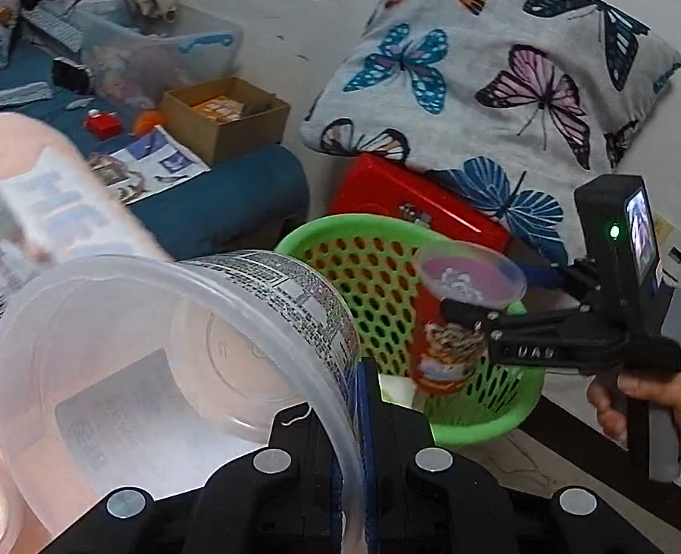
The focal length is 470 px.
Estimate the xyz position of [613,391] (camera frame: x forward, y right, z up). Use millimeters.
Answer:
(270, 183, -80)

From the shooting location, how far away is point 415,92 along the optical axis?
742mm

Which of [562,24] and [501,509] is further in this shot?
[562,24]

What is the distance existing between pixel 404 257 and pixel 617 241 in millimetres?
311

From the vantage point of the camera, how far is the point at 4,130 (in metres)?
0.417

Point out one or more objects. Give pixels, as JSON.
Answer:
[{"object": "clear plastic tub", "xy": [163, 367]}]

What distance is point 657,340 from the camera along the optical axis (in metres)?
0.217

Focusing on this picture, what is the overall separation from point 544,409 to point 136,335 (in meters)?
1.192

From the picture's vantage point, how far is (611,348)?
0.230 meters

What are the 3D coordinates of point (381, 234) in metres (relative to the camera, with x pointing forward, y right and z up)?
(0.508, 0.045, 0.046)

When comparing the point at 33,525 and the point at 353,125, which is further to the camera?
the point at 353,125

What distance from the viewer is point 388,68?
778 mm

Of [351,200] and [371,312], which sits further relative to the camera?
[351,200]

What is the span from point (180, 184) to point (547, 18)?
777 millimetres

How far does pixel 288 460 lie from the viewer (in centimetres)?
8.1

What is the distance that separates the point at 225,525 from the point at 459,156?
0.692 m

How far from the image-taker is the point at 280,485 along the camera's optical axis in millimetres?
76

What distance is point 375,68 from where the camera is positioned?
79.3 centimetres
